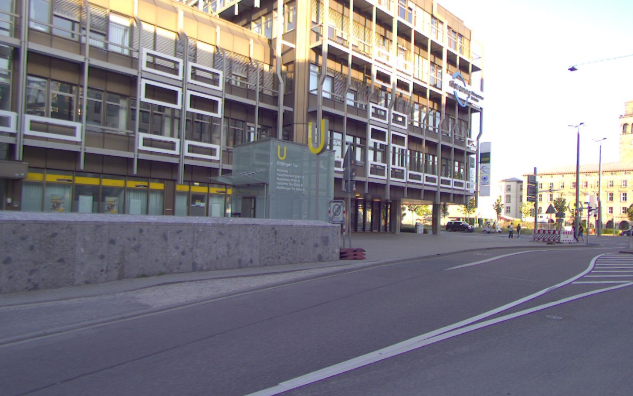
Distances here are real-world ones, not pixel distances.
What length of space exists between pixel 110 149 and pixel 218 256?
13.4 meters

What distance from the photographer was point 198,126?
95.0 feet

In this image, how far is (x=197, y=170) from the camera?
25117mm

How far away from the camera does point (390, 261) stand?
12.3 m

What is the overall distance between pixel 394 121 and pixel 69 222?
28.3m

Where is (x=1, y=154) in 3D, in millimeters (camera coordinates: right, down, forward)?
(-14658, -1942, 19406)

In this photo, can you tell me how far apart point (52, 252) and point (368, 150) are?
2777cm

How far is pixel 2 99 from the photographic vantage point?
19.7 metres

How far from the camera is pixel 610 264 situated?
13904 millimetres

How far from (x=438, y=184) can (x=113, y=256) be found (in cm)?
3561

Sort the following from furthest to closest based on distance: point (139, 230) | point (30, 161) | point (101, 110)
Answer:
1. point (101, 110)
2. point (30, 161)
3. point (139, 230)

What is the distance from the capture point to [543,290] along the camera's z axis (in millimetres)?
8032

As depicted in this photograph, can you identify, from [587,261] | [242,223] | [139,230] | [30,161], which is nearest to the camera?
[139,230]

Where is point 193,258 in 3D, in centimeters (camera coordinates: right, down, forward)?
(-280, 132, 961)

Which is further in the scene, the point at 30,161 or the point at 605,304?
the point at 30,161

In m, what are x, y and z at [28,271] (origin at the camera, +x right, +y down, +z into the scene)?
(-5.19, 1.26, 7.52)

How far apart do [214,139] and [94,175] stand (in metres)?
8.24

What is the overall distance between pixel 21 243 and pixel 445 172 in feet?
126

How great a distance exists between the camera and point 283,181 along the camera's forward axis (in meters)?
16.8

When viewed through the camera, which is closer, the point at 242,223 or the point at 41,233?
the point at 41,233

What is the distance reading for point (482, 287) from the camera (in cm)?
824

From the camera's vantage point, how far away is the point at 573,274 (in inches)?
417

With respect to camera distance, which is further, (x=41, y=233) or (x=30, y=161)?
(x=30, y=161)
